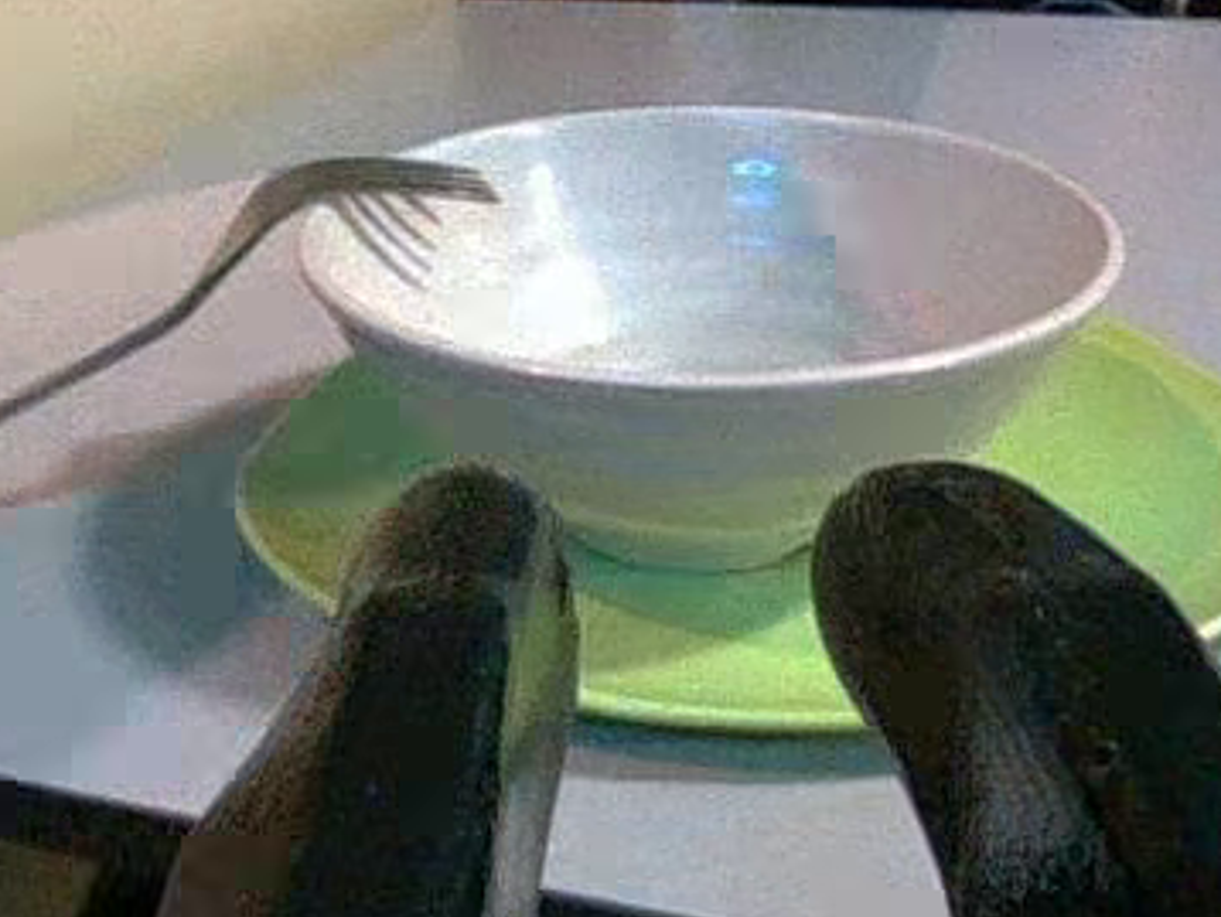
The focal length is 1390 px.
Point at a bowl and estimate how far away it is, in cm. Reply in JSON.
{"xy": [711, 315], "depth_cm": 33.1}
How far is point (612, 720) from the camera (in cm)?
24.4
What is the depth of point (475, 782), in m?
0.065
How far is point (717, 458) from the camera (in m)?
0.219
